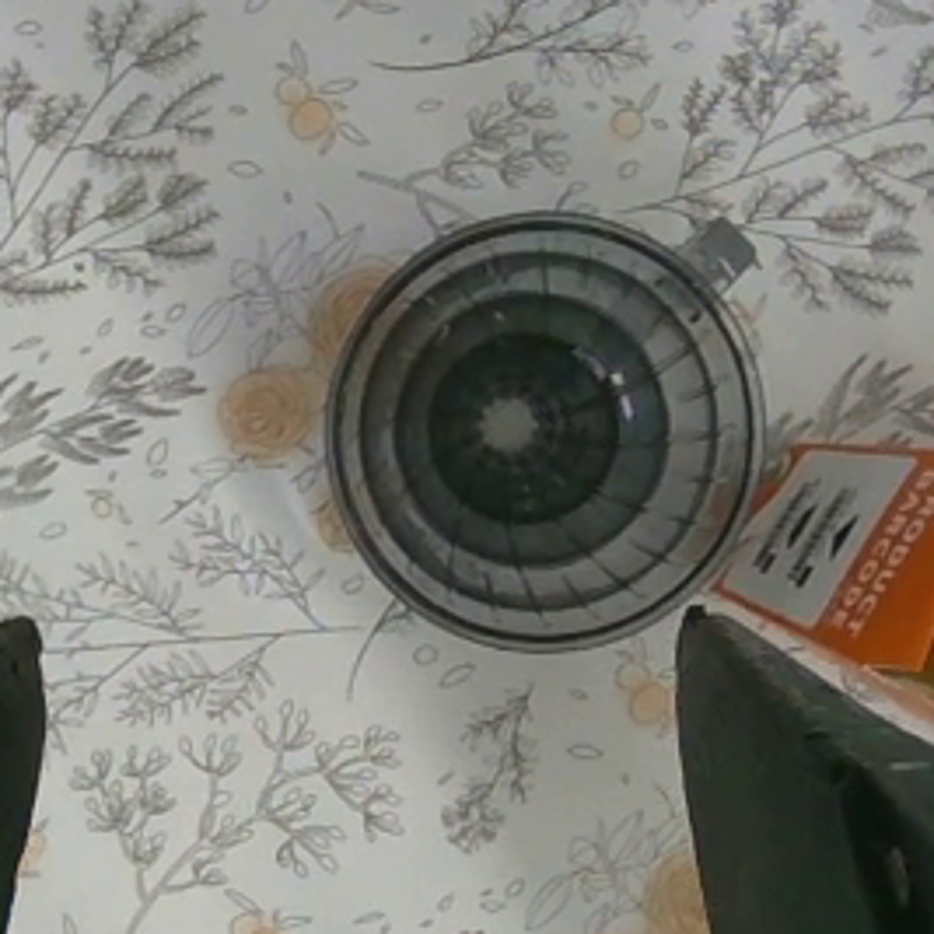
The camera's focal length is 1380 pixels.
camera-to-filter distance: 40.2 centimeters
the filter grip opening: 10.3 centimeters
